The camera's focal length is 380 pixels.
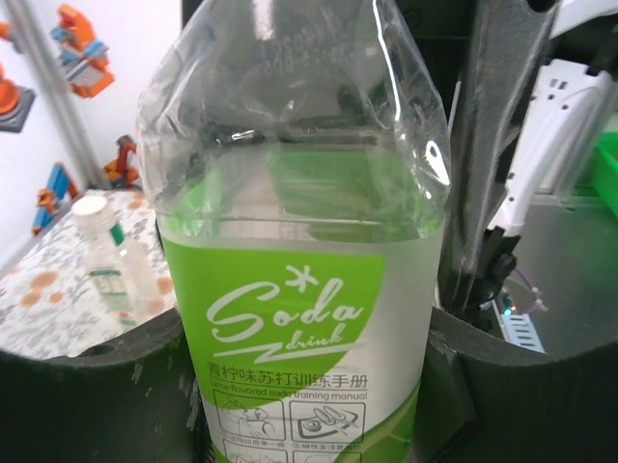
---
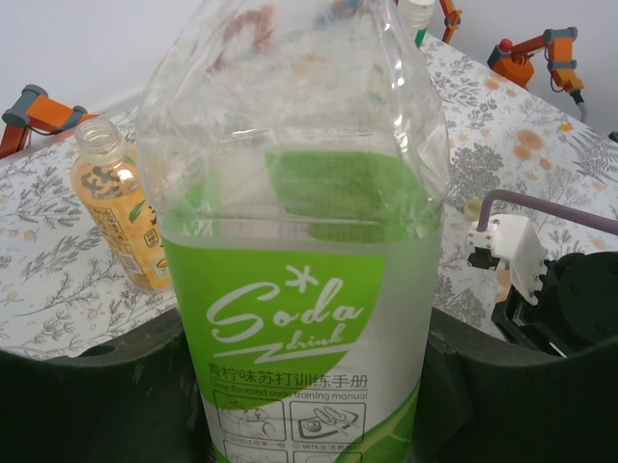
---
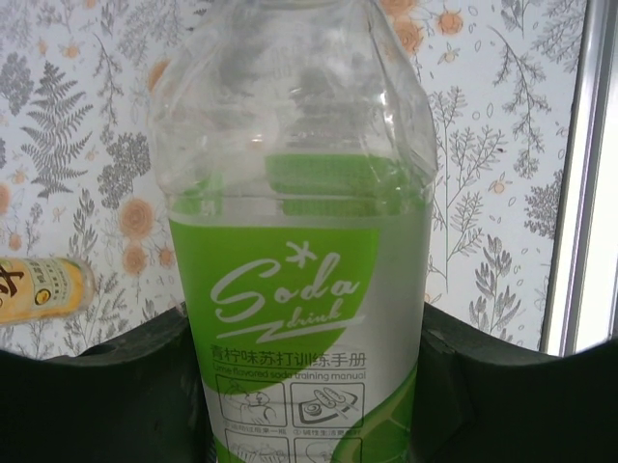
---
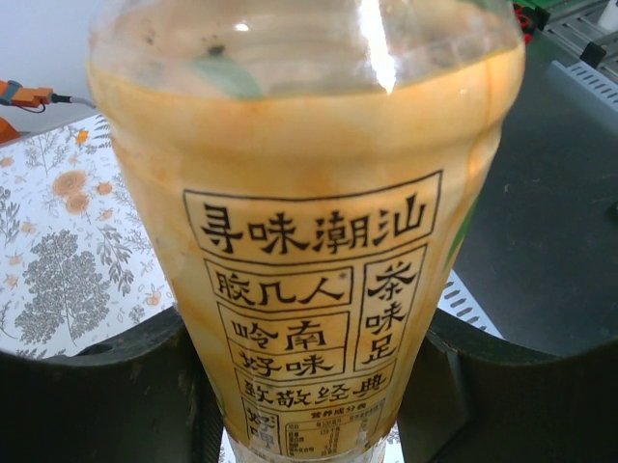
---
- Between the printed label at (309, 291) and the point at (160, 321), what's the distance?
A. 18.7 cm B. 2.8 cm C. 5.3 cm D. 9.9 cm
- C
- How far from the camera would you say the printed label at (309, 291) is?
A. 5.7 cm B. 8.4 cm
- A
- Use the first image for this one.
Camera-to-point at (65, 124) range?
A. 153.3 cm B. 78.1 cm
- B
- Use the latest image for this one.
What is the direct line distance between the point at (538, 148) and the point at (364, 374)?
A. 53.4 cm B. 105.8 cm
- A
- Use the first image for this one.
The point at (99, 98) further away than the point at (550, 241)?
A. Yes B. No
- A
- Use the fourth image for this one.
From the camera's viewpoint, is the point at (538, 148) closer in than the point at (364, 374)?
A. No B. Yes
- A
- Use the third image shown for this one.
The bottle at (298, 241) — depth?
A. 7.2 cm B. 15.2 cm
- A
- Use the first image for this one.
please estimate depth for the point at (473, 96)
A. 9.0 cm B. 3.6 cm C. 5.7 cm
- A
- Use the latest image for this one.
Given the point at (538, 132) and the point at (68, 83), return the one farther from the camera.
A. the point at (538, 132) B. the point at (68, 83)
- B
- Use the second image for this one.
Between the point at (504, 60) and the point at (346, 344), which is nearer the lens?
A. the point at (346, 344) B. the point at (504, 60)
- A
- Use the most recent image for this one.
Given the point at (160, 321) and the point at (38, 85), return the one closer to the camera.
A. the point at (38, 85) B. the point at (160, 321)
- B
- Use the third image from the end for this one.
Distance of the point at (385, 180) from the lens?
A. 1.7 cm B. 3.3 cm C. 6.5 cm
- C
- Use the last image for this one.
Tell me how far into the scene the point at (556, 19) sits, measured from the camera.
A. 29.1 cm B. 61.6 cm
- B
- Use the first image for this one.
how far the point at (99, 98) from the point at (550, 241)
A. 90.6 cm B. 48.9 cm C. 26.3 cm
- A
